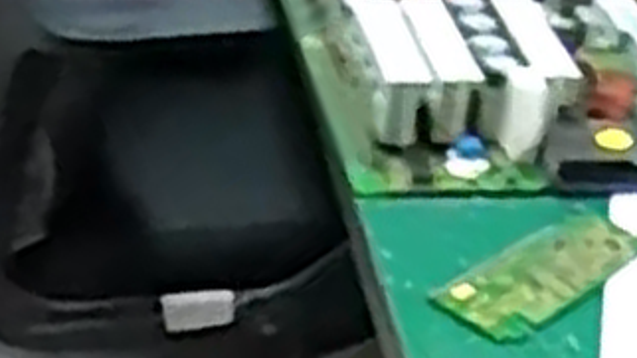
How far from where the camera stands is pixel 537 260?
1.804 feet

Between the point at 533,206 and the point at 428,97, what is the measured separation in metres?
0.060

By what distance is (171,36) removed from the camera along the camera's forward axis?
955mm

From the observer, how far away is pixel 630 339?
52.1cm

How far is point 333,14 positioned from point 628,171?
144 millimetres

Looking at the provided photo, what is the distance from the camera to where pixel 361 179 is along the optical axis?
59.2cm

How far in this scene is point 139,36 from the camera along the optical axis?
37.90 inches

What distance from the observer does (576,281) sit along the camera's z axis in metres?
0.545

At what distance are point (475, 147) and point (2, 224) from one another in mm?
531

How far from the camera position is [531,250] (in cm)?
55.6

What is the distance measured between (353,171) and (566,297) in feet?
0.338

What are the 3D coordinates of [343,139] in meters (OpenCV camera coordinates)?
(0.010, -0.015, 0.609)

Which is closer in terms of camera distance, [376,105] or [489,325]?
[489,325]

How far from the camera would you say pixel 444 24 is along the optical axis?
2.111 ft

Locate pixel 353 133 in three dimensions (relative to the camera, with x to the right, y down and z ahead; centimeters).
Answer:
(1.3, -1.7, 60.5)

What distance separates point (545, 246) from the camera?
0.559 m

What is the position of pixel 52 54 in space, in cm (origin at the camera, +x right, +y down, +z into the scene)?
(-15.8, -7.5, 96.7)

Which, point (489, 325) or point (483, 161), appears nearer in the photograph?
point (489, 325)

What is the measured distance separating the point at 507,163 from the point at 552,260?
0.206ft

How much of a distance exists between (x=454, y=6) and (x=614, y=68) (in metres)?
0.072
